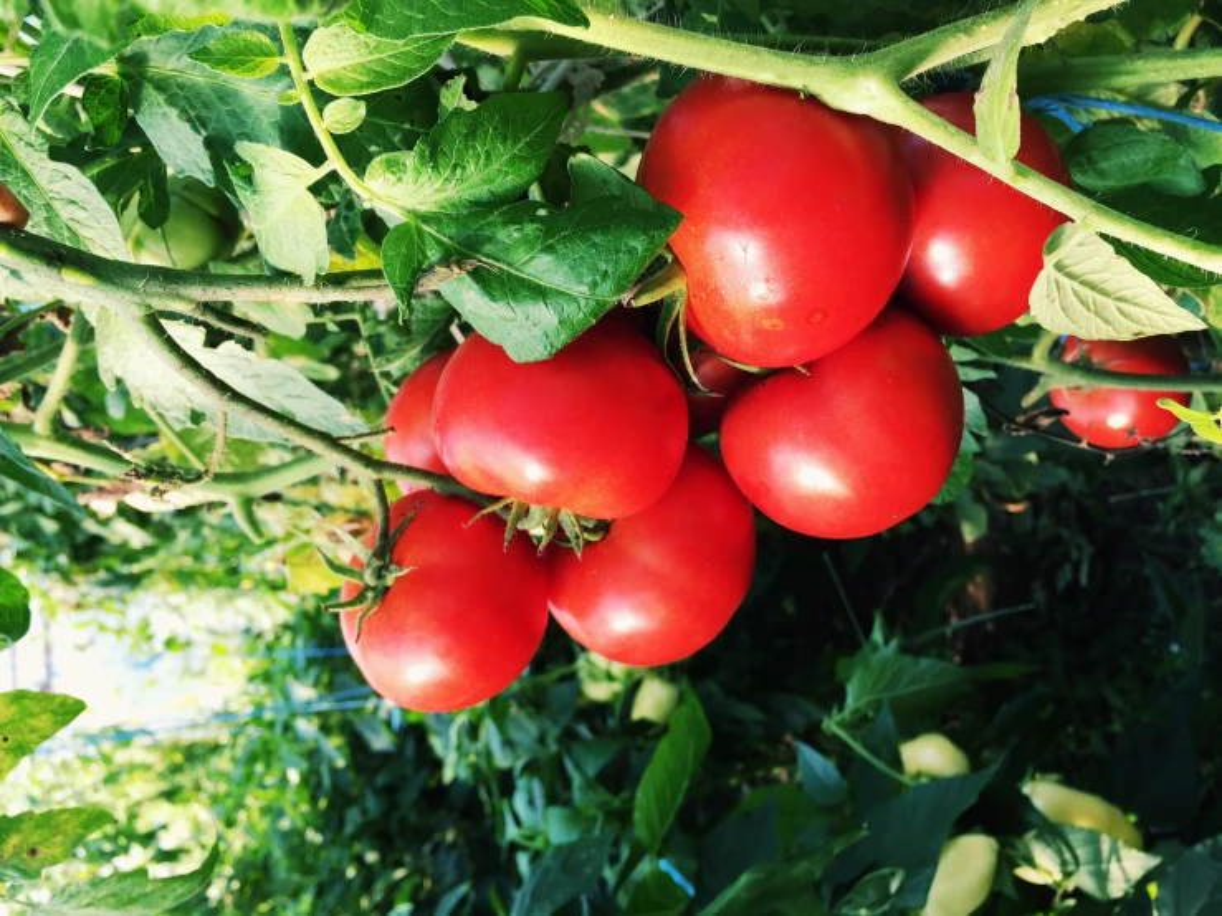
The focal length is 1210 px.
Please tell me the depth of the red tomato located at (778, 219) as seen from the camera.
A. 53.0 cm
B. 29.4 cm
B
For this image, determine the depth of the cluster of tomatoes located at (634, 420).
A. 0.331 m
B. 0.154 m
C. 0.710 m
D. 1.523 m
A
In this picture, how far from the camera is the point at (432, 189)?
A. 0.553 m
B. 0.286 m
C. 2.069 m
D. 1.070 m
B
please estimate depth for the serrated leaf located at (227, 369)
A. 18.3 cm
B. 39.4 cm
B
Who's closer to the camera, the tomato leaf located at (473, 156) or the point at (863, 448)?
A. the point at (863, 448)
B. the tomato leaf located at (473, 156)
B
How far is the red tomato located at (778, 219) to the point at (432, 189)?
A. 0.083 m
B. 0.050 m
A
